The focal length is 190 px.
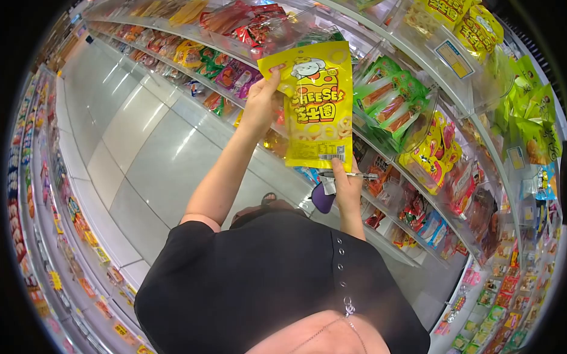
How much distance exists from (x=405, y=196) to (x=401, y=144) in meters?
0.391

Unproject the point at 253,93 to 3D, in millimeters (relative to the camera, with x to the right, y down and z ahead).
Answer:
(-49, -136, 278)

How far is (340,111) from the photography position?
0.293 meters

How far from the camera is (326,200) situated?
0.547 m

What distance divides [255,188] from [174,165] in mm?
632

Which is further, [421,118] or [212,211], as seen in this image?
[421,118]

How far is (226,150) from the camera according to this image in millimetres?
306

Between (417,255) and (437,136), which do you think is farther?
(417,255)

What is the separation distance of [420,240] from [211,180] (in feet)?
3.316

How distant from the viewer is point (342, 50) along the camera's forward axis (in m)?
0.220

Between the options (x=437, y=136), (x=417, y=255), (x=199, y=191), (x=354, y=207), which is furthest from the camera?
(x=417, y=255)

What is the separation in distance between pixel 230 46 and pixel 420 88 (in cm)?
63.5

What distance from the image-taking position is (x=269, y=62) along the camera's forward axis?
0.824ft

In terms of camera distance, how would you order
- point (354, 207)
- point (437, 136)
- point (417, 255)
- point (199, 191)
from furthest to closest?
point (417, 255), point (437, 136), point (354, 207), point (199, 191)

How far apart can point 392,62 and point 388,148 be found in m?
0.305

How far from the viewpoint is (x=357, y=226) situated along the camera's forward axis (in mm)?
362

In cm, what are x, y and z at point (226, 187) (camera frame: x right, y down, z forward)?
(-10.3, 1.8, 32.6)

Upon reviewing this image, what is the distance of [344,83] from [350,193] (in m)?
0.208

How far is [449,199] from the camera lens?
45.0cm

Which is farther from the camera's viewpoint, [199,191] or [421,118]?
[421,118]

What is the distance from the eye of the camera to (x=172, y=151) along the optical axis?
1.233 meters

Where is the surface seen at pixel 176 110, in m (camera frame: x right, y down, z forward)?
(-0.929, -0.581, 1.336)

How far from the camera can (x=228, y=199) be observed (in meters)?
0.341
